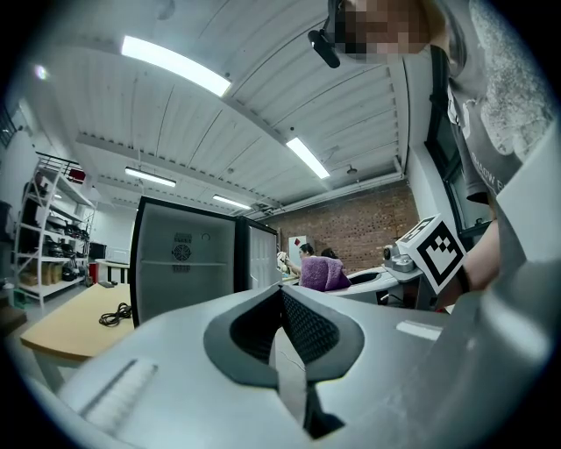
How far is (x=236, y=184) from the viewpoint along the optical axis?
10.683 ft

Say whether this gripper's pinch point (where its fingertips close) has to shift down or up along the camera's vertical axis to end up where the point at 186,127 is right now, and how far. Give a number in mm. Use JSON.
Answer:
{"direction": "up", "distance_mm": 1491}

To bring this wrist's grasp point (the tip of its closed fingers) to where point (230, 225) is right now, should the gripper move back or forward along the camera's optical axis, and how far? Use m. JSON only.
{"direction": "forward", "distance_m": 0.482}

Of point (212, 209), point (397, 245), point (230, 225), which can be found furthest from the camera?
point (212, 209)

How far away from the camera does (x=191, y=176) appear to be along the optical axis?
249.1cm

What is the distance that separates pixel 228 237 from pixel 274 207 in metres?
3.636

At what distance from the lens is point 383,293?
0.119 metres

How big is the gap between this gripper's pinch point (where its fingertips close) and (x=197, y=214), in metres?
0.500

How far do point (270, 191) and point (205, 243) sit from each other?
10.442 ft

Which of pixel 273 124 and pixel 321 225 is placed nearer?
pixel 273 124

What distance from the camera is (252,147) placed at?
2.073 meters

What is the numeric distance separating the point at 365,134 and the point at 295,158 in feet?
4.044

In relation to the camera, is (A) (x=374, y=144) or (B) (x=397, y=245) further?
(A) (x=374, y=144)

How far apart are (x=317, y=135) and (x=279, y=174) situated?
4.062 ft

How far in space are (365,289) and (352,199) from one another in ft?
11.302

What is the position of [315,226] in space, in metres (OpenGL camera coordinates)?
(0.968, -0.098, -3.601)

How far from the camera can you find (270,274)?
0.789 metres

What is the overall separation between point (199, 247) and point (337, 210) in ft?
10.801

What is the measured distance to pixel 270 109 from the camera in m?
1.408

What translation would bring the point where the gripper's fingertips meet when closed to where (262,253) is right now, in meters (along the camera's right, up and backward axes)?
(-0.108, -0.114, -0.617)

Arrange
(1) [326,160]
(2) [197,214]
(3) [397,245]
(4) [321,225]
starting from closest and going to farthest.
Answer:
(3) [397,245] → (2) [197,214] → (1) [326,160] → (4) [321,225]

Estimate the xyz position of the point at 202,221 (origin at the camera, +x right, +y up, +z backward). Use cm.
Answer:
(-34.0, 0.8, -52.6)

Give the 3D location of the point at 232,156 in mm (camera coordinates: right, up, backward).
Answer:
(-893, 1255, -2256)

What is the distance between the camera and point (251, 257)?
614 millimetres

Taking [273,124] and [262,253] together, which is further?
[273,124]

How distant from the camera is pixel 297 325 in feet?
0.256

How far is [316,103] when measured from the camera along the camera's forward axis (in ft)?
4.272
